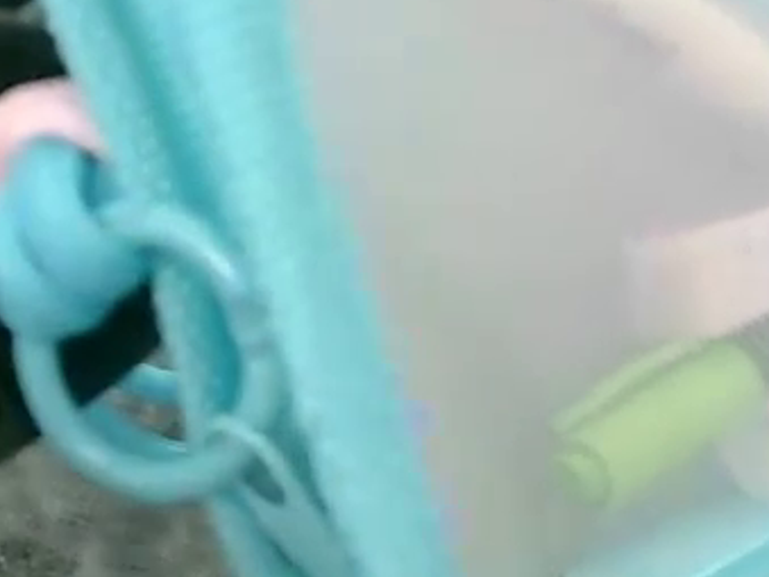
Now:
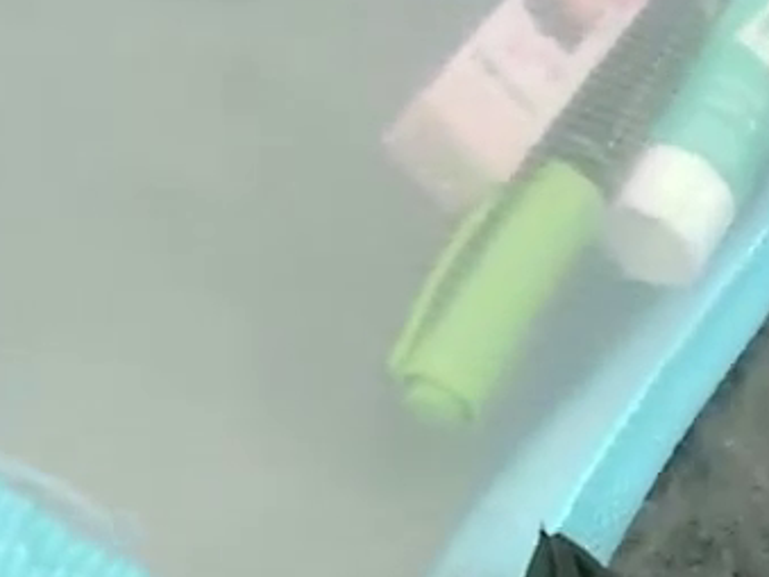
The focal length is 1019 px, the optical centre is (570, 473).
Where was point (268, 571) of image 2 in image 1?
out of view
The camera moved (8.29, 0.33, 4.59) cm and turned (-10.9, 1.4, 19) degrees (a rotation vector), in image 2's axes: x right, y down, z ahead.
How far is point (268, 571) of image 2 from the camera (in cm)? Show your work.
Match in image 1: out of view, so can't triangulate
Depth ≈ 14.2 cm
